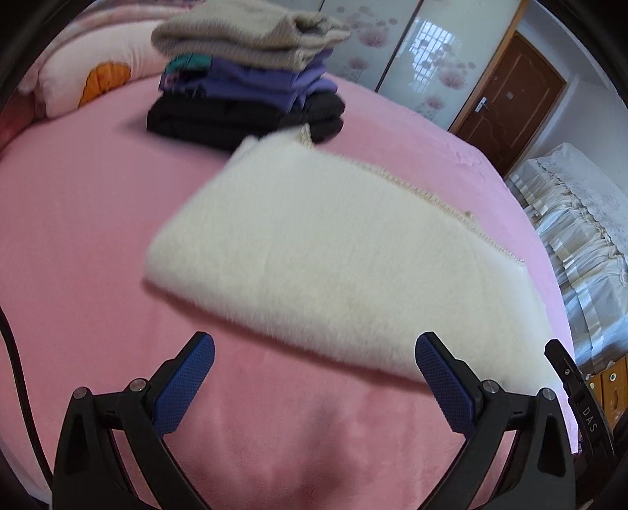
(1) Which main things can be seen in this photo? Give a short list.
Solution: Bed, folded clothes, pillow, wardrobe, door, gripper
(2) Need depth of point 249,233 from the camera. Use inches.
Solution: 6.7 in.
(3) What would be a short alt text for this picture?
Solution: Gripper facing folded laundry on a bed
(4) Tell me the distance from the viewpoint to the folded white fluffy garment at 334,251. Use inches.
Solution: 7.3 in.
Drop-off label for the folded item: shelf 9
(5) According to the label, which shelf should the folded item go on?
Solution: Shelf 9
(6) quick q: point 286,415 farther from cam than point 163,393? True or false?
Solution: True.
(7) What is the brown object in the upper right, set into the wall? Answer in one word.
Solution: Door
